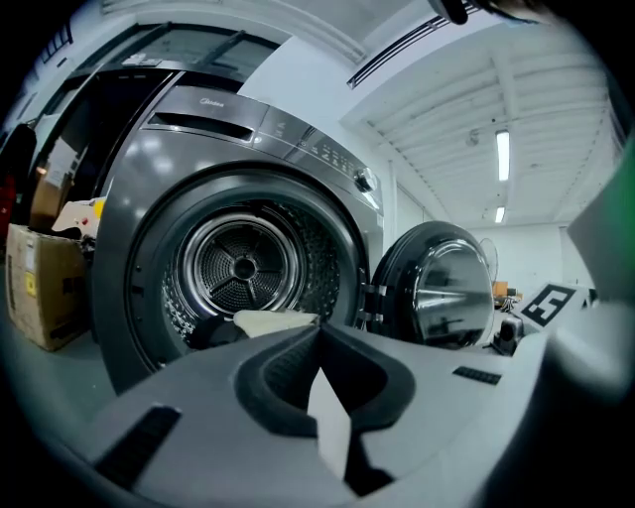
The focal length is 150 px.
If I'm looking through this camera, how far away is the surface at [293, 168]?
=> 23.9 centimeters
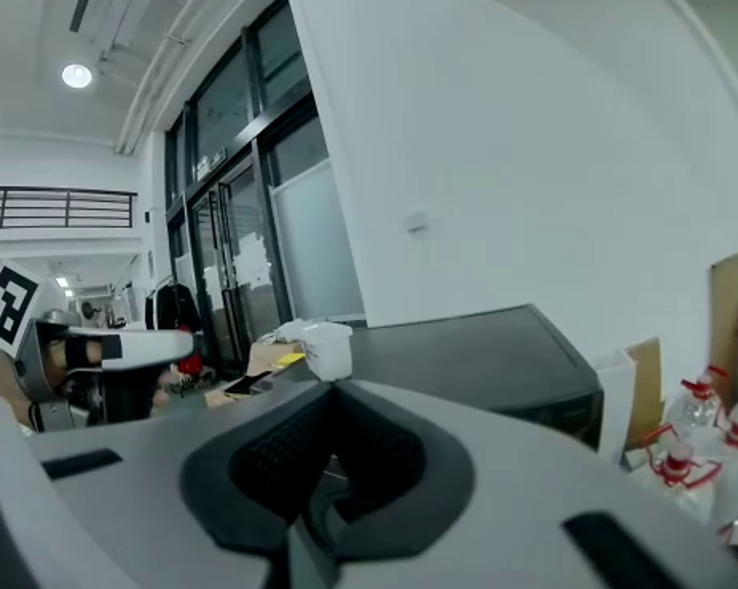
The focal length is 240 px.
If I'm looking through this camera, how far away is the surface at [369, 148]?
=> 112.2 centimeters
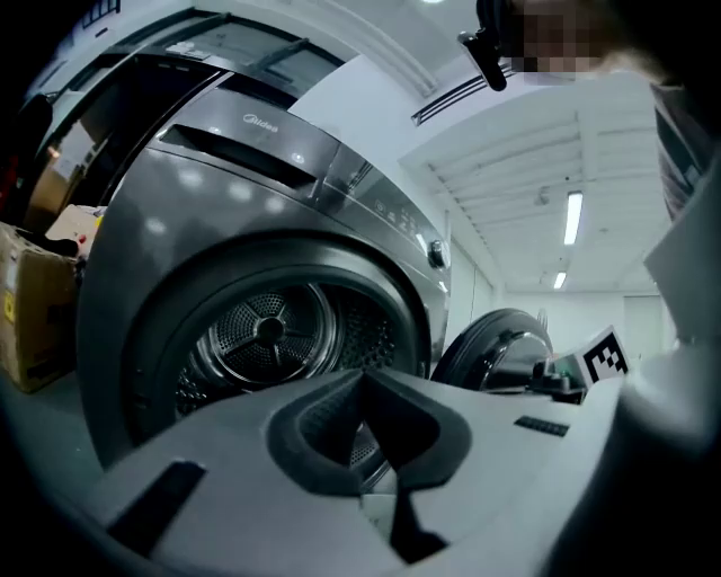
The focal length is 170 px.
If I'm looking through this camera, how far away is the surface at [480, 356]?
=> 29.1 centimeters
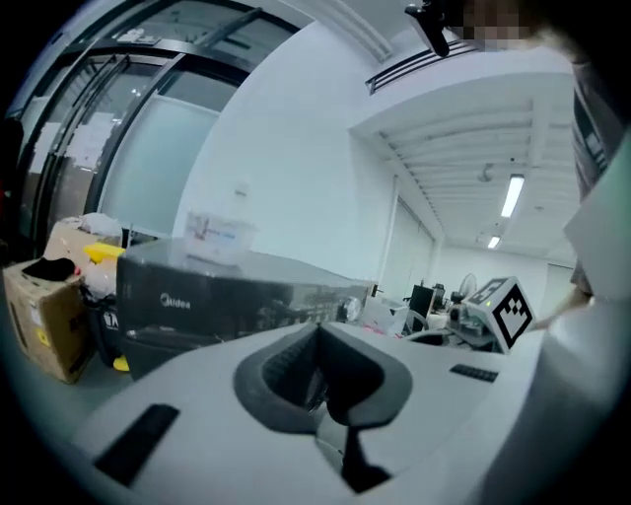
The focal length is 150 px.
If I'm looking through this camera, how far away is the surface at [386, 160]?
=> 179.9 centimeters
